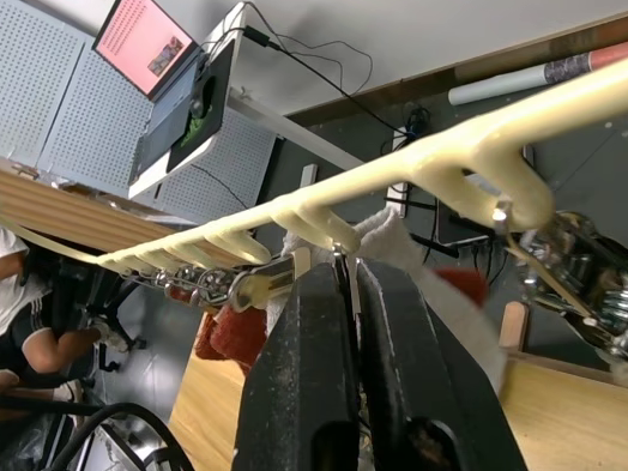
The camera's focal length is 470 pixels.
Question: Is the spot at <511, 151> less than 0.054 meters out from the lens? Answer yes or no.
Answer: no

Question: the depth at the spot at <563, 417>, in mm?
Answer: 287 millimeters

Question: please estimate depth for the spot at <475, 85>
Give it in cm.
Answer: 124.0 centimeters

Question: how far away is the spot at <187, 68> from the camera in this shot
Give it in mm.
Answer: 1267 millimeters

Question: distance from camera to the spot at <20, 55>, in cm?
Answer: 145.6 centimeters

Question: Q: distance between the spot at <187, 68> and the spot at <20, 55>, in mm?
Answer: 629 millimeters

